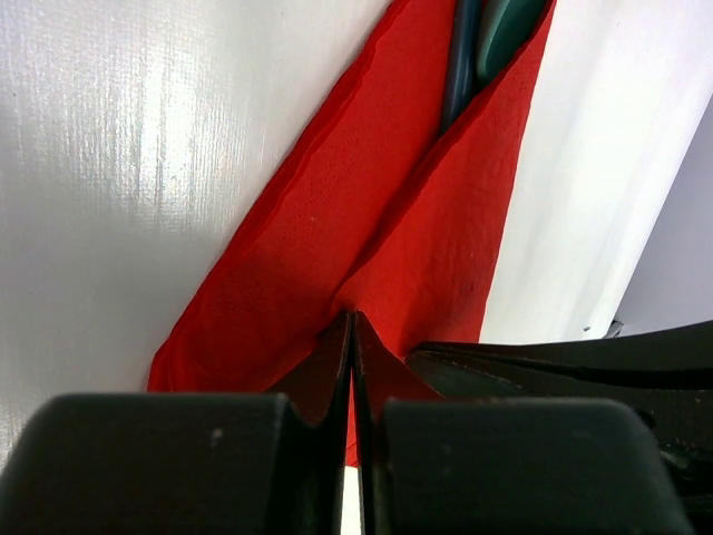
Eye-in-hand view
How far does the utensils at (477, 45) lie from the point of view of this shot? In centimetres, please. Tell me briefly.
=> 13.8 cm or so.
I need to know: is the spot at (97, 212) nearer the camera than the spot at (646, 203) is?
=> yes
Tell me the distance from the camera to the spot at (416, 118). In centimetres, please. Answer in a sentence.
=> I'd say 13.5 cm.
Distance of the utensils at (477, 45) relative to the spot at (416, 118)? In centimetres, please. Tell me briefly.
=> About 3.2 cm apart.
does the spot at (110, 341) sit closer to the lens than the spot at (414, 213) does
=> yes
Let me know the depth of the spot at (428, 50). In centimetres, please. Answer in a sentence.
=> The depth is 12.8 cm.
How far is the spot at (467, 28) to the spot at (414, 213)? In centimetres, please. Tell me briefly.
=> Around 5.9 cm, point to point.
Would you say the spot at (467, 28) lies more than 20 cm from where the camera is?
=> no
